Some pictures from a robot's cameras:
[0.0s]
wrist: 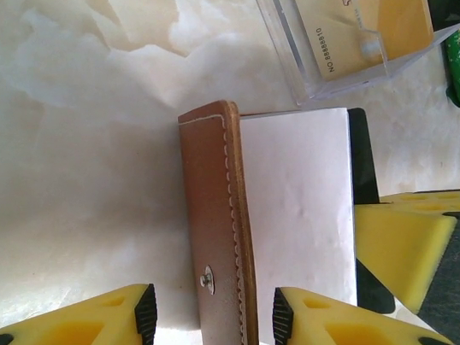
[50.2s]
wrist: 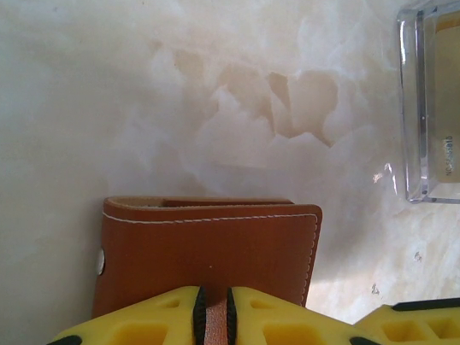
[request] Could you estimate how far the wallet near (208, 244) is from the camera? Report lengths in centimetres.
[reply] 9.1 cm
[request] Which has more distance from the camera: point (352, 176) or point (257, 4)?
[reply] Point (352, 176)
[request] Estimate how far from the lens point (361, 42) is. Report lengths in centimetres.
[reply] 14.3 cm
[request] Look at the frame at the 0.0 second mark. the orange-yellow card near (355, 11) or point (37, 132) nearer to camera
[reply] Point (37, 132)
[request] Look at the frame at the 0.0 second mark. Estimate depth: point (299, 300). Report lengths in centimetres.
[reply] 8.0 cm
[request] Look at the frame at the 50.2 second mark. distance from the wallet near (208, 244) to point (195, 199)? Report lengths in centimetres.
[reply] 1.7 cm
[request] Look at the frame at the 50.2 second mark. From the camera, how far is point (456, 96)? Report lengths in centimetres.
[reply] 17.5 cm
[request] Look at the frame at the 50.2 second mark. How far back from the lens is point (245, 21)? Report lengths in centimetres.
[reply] 10.4 cm
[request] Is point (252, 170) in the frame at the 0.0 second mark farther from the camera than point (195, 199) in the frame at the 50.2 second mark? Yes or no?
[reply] Yes
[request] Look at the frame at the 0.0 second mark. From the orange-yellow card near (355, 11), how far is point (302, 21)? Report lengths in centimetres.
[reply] 3.1 cm
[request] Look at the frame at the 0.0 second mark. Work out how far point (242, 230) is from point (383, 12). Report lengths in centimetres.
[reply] 14.2 cm
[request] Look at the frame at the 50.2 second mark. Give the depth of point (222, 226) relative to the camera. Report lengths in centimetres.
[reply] 9.3 cm
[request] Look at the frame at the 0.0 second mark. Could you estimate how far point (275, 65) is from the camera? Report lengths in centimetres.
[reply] 18.5 cm
